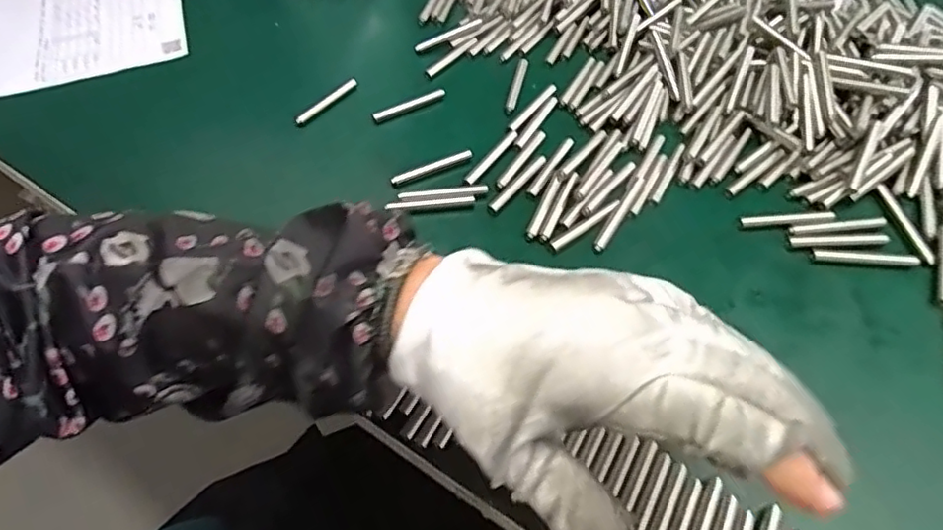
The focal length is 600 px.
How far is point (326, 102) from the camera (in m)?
0.452
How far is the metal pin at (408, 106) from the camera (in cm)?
45.1
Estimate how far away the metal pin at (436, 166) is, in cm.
40.8
